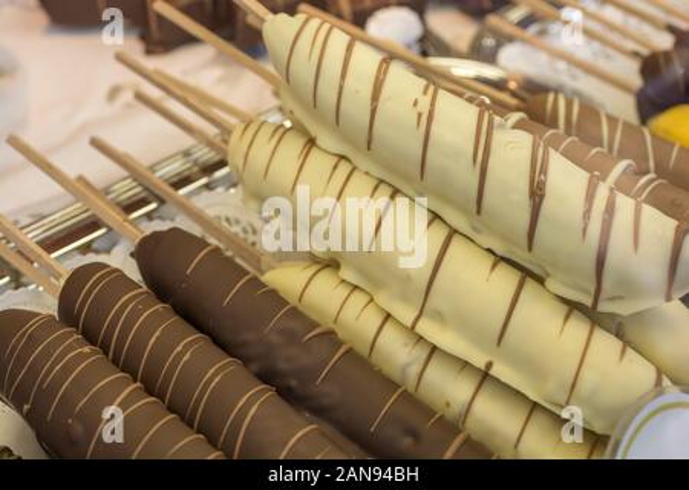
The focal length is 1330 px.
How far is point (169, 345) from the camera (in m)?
0.405
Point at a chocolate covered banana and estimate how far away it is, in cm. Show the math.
Location: (452, 285)
Endpoints: (231, 138), (626, 405)
Size in pixels = √((626 - 231)² + (405 - 138)²) = 477 px
True size ≈ 14.1 cm
Depth = focal length · true size / size in pixels = 1330 · 14.1 / 477 = 39.3 cm
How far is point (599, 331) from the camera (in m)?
0.388
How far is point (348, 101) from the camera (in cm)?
40.6
